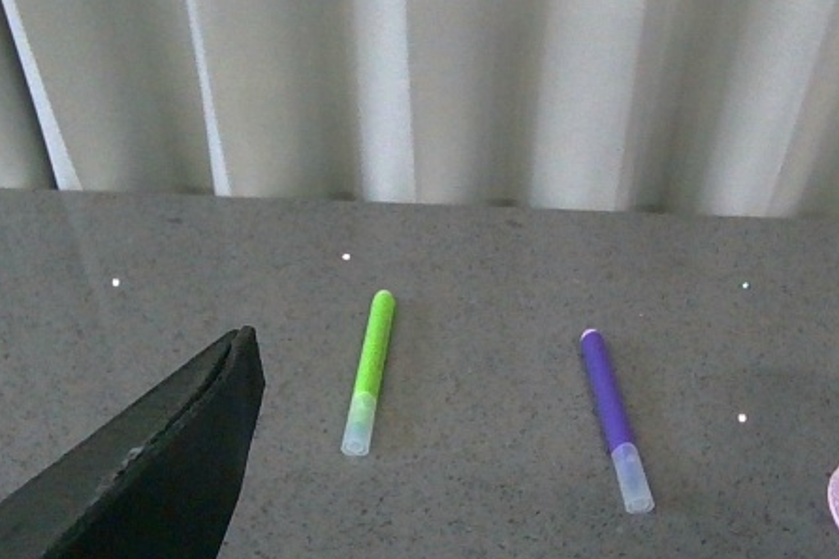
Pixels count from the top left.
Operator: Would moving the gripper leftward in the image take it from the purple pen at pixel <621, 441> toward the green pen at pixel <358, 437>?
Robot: yes
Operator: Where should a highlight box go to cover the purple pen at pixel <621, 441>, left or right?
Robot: right
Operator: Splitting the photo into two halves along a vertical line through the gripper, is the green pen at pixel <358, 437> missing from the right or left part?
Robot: right
